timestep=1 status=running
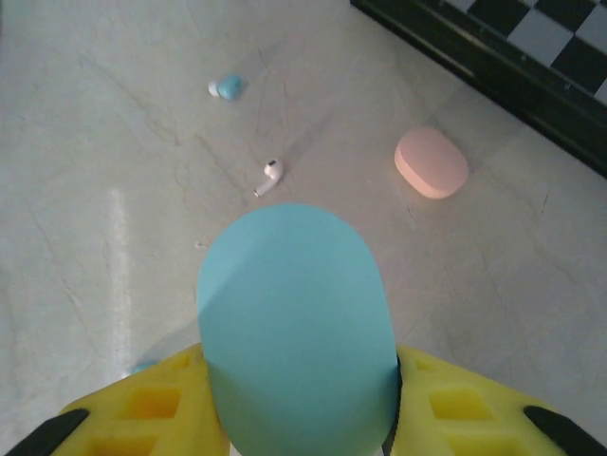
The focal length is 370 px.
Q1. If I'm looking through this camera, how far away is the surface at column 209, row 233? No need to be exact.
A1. The surface at column 209, row 233 sits about 29 cm away.

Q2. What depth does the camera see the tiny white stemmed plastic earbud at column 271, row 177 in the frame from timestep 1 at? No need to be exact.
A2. The depth is 30 cm.

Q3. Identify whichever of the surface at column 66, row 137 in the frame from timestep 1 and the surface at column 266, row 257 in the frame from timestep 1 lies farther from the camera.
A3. The surface at column 66, row 137 in the frame from timestep 1, by depth.

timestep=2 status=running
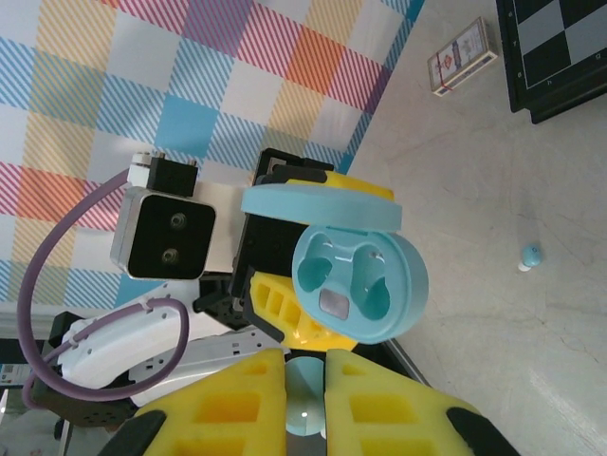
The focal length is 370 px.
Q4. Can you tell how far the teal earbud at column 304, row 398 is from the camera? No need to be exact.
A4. Close to 9 cm.

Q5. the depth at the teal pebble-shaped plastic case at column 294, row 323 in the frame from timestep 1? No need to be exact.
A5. It's about 8 cm away.

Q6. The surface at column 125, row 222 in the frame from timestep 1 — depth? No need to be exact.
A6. Depth: 29 cm.

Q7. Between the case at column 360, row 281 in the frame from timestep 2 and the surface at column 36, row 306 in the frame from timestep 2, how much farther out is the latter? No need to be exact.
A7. The surface at column 36, row 306 in the frame from timestep 2 is 54 cm farther back.

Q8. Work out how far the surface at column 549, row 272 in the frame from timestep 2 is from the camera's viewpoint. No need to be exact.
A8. It's 36 cm away.

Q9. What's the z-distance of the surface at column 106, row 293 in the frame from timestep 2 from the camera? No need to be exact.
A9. Roughly 70 cm.

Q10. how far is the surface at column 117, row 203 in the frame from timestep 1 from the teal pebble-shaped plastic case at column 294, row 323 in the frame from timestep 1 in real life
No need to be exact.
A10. Around 26 cm.

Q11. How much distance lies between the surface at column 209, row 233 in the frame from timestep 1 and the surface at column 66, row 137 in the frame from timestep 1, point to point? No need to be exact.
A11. Straight line: 15 cm.

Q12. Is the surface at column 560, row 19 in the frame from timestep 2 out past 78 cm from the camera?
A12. no

